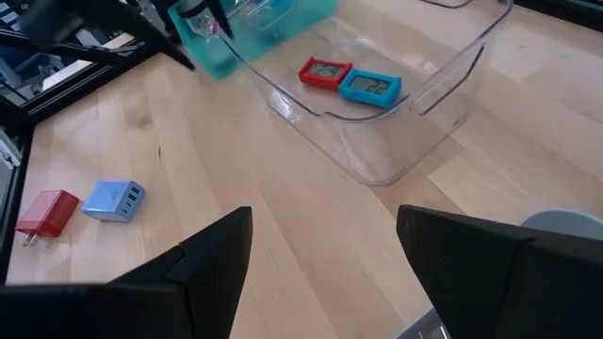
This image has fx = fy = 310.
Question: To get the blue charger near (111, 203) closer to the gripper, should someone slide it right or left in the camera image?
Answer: right

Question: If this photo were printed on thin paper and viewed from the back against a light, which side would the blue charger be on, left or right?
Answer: right

